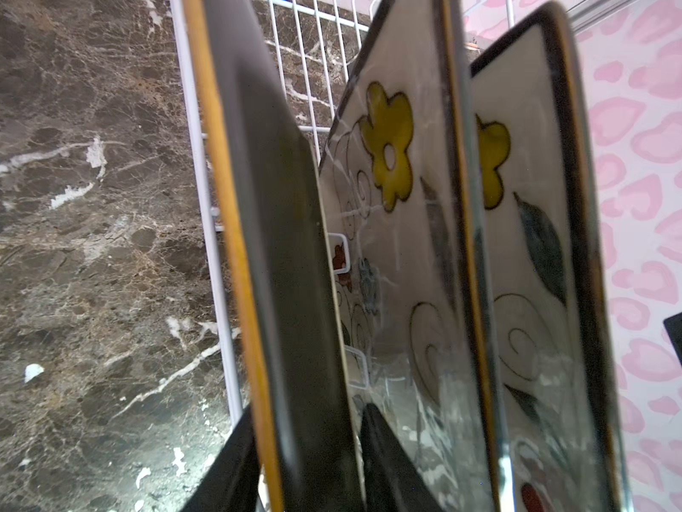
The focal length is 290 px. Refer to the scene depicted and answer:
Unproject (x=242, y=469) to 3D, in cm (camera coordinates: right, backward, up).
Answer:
(-2.3, -6.3, -4.6)

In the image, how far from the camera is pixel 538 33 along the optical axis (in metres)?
0.101

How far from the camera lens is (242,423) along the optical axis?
78mm

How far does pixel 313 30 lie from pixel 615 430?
1.211 ft

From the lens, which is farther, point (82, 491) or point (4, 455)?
point (82, 491)

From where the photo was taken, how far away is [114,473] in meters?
0.185

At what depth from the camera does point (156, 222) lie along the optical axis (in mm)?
210

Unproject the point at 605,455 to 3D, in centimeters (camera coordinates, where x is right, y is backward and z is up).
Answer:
(7.8, -9.5, -5.6)

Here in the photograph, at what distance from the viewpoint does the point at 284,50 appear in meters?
0.286

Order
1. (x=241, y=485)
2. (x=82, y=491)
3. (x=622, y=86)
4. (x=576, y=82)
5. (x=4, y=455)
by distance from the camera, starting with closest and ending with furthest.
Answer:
(x=241, y=485) < (x=576, y=82) < (x=4, y=455) < (x=82, y=491) < (x=622, y=86)

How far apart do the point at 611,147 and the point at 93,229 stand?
2.549 ft

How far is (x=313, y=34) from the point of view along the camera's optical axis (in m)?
0.309

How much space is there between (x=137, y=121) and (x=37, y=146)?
0.065 meters

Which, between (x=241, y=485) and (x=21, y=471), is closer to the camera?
(x=241, y=485)

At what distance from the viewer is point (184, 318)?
21.8cm

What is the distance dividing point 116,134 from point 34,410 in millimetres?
184

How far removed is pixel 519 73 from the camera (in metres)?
0.110

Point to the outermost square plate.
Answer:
[283, 266]
